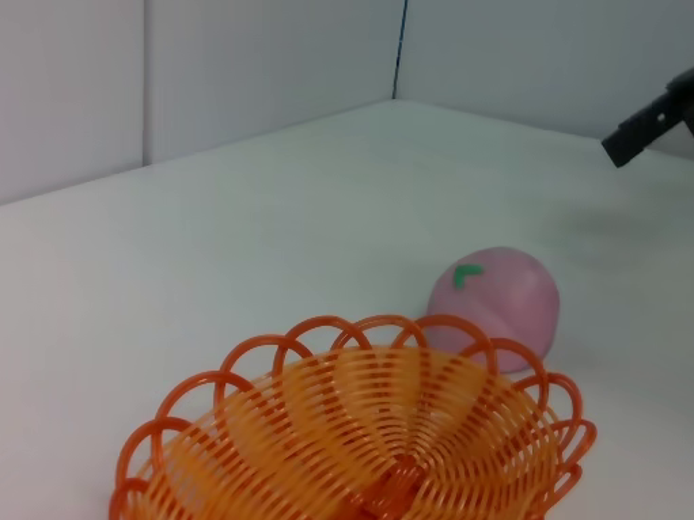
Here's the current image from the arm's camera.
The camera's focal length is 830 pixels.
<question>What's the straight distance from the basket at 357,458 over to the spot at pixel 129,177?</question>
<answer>roughly 0.329 m</answer>
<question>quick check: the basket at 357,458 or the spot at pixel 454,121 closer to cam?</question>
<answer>the basket at 357,458</answer>
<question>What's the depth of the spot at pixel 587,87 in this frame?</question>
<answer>roughly 0.777 m</answer>
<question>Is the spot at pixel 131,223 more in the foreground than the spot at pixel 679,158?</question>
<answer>yes</answer>
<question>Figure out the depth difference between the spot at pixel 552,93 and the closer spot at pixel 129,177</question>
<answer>roughly 0.245 m</answer>
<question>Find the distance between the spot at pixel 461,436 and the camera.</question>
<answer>roughly 0.283 m</answer>
